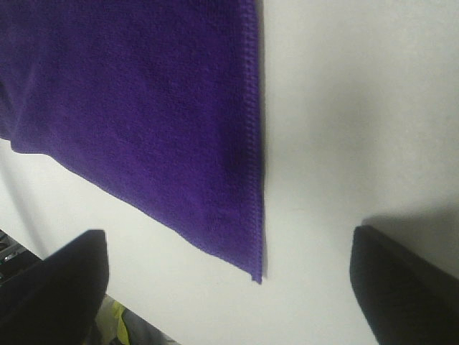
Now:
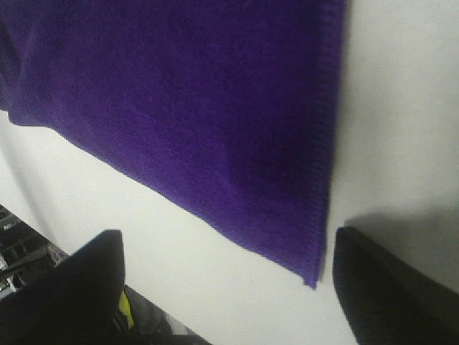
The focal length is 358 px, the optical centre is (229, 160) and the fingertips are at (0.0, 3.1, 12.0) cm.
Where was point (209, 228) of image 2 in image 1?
[180, 238]
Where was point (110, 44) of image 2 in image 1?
[95, 82]
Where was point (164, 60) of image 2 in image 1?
[137, 95]
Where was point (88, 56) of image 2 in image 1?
[78, 91]
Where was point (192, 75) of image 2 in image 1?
[159, 107]
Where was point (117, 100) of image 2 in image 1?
[102, 128]
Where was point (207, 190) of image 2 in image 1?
[176, 204]
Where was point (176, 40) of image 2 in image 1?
[145, 79]
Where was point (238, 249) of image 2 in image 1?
[202, 254]
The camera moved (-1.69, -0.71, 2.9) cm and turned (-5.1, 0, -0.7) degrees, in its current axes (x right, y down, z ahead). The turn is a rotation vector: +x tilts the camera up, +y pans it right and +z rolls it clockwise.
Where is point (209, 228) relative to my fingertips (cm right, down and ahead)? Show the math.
Same point in image 1: (180, 238)
Lens distortion: small
Corrected for the turn = (180, 238) rotated by (5.1, 0, 0.7) degrees = (180, 205)
Disparity in x = 180 - 209 = -29 px
Pixels from centre = 180 - 229 = -49 px
Depth = (focal length * move right - pixels from centre * move ahead) / disparity = (358 * (-1.69) - (-49) * 2.9) / (-29) = (-605.02 - (-142.1)) / (-29) = -462.92 / (-29) = 16.0 cm
Right of the camera = (x - centre x) * depth / focal length = (209 - 229) * 16.0 / 358 = -0.9 cm
Down from the camera = (y - centre y) * depth / focal length = (228 - 160) * 16.0 / 358 = 3.0 cm
Offset = (right, down, depth) - fingertips = (-0.9, 3.0, 16.0) - (0.0, 3.1, 12.0) = (-0.9, -0.1, 4.0) cm
Would the fingertips close on that exact spot? no
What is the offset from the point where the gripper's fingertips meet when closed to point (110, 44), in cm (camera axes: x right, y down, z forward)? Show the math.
Same point in image 1: (95, 82)
Lens distortion: small
Corrected for the turn = (95, 82) rotated by (5.1, 0, 0.7) degrees = (93, 46)
Disparity in x = 93 - 110 = -17 px
Pixels from centre = 93 - 229 = -136 px
Depth = (focal length * move right - pixels from centre * move ahead) / disparity = (358 * (-1.69) - (-136) * 2.9) / (-17) = (-605.02 - (-394.4)) / (-17) = -210.62 / (-17) = 12.4 cm
Right of the camera = (x - centre x) * depth / focal length = (110 - 229) * 12.4 / 358 = -4.1 cm
Down from the camera = (y - centre y) * depth / focal length = (44 - 160) * 12.4 / 358 = -4.0 cm
Offset = (right, down, depth) - fingertips = (-4.1, -4.0, 12.4) - (0.0, 3.1, 12.0) = (-4.1, -7.1, 0.4) cm
Would the fingertips close on that exact spot? no
